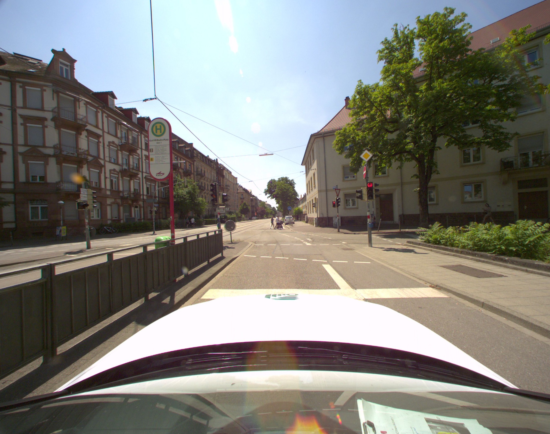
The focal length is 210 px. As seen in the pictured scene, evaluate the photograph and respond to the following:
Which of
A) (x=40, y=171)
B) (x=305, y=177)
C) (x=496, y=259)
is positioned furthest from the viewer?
(x=305, y=177)

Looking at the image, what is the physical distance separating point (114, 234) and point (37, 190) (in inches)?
297

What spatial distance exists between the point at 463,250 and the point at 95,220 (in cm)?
3240

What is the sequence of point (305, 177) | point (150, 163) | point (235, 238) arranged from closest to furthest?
point (150, 163) < point (235, 238) < point (305, 177)

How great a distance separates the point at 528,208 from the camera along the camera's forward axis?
15078 millimetres

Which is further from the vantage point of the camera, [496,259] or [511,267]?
[496,259]

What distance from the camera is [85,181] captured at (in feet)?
72.1

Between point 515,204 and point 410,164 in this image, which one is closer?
point 515,204

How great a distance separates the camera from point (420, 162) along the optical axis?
15.7 metres

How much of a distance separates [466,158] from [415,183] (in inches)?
160

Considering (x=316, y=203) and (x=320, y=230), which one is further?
(x=316, y=203)

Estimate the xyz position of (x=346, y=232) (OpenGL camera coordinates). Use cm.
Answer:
(583, -140, -1773)

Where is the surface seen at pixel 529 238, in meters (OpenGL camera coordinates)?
(6.26, -0.56, -5.14)

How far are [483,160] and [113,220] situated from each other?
130 feet

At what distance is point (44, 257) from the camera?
8.85 metres

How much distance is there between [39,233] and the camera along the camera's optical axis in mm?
20284

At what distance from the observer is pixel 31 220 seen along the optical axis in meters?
20.3

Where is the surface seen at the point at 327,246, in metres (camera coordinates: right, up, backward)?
(2.39, -1.51, -10.14)

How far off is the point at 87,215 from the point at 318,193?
26041 millimetres

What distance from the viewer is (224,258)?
283 inches

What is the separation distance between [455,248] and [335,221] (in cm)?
1526

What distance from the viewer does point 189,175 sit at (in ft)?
156

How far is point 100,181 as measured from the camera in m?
24.8
